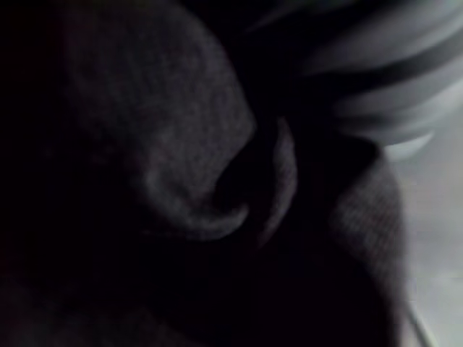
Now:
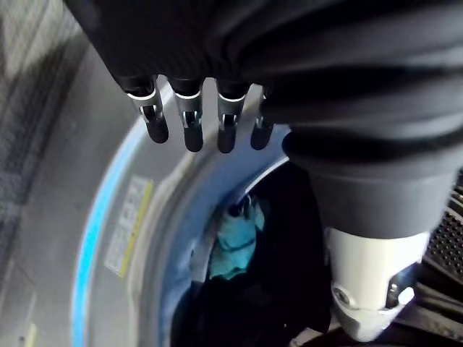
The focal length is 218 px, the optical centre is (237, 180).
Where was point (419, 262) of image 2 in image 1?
moved
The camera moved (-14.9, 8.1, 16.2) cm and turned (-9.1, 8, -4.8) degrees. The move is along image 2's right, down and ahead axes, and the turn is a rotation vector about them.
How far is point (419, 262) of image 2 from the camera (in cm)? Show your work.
In image 1: it moved, so can't triangulate
Depth by eye: about 6.9 cm
